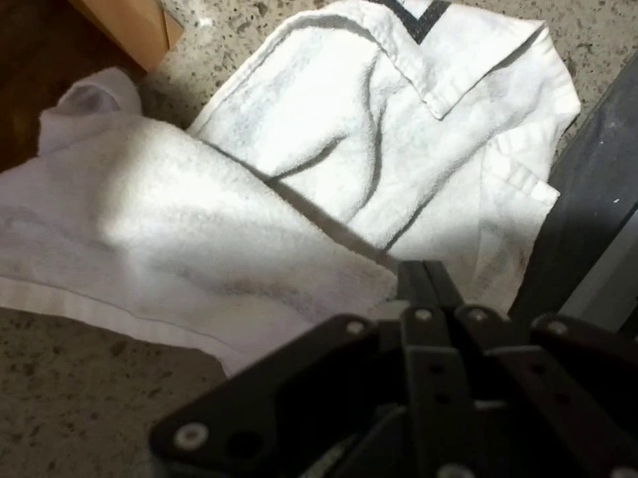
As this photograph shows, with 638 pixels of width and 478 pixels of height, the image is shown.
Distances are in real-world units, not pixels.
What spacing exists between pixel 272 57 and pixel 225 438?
11.26 inches

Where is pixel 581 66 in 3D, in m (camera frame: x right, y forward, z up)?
(0.213, 0.391, 0.140)

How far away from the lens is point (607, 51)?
0.397 m

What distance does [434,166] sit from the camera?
0.358 meters

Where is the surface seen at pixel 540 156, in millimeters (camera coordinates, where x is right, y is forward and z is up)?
(170, 371, 64)

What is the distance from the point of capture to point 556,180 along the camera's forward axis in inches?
14.98

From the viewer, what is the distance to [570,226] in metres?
0.384

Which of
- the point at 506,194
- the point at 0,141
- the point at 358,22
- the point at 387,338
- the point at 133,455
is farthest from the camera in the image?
the point at 0,141

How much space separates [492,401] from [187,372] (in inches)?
11.13

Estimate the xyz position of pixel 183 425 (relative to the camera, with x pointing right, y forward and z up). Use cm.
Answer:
(-2.4, 8.9, -3.4)

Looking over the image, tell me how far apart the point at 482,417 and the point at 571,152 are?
354mm

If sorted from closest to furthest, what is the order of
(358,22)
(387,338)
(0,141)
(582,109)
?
1. (387,338)
2. (358,22)
3. (582,109)
4. (0,141)

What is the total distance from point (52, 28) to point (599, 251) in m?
1.174

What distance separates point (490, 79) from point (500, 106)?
2.1 centimetres

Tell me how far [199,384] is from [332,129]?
0.657 ft

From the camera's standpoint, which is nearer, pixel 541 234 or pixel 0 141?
pixel 541 234

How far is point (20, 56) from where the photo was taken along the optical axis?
1080 millimetres

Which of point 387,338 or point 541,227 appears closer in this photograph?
point 387,338

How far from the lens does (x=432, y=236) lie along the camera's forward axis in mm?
369

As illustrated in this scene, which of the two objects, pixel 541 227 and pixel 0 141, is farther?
pixel 0 141

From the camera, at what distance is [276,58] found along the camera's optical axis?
326 mm

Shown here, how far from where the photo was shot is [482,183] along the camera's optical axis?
14.49 inches

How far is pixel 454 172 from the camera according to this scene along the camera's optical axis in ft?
1.203
